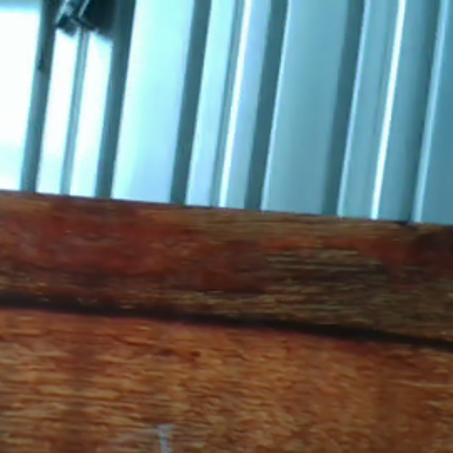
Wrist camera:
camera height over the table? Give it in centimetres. About 39.5 centimeters.
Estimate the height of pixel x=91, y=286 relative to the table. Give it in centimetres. About 0.0 centimeters.
